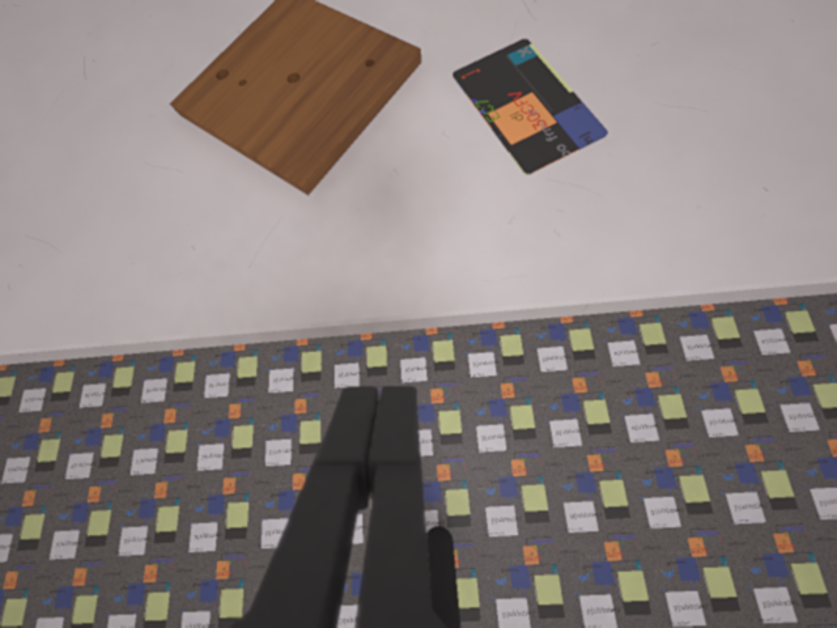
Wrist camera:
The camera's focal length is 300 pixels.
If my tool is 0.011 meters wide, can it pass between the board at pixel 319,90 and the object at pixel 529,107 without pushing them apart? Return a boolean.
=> true
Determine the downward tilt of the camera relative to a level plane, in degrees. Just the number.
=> 75
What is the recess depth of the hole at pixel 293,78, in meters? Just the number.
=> 0.005
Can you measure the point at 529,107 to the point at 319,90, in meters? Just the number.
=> 0.124
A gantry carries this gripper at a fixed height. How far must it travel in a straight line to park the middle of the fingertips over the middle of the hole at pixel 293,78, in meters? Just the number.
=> 0.201
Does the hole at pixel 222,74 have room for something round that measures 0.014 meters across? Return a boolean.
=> false
